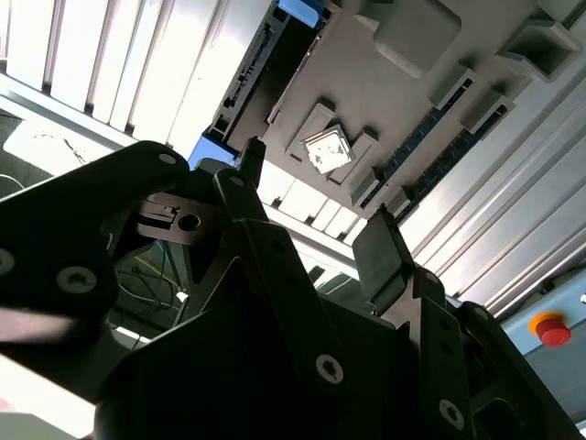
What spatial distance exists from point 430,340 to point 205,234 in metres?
0.071

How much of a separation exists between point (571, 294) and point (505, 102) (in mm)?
227

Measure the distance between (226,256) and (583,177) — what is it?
1.257 feet

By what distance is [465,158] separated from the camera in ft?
1.107

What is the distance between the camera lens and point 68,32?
0.304 m

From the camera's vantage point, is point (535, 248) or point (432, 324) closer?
point (432, 324)

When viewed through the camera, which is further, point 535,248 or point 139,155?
point 535,248

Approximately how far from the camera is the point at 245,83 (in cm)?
16.6

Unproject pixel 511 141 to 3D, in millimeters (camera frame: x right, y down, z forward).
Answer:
(199, -69, 326)

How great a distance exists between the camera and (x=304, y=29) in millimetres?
152

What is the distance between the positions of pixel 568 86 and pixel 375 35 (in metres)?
0.234

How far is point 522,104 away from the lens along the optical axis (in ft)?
1.011

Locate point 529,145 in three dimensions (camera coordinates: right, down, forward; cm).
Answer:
(21.6, -6.6, 32.6)

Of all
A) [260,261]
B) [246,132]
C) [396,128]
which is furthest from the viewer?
[396,128]

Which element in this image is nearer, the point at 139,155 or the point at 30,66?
the point at 139,155

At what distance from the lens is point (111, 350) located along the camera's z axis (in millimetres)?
64

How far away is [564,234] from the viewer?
370mm

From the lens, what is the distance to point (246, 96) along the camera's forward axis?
0.552 feet

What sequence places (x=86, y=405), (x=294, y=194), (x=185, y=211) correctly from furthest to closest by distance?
(x=294, y=194) → (x=185, y=211) → (x=86, y=405)

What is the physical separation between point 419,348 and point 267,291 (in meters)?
0.040

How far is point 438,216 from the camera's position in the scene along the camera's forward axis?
0.372m

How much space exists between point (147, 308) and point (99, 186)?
1.758 metres

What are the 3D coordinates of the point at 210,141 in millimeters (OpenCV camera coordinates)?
(-40, -37, 177)
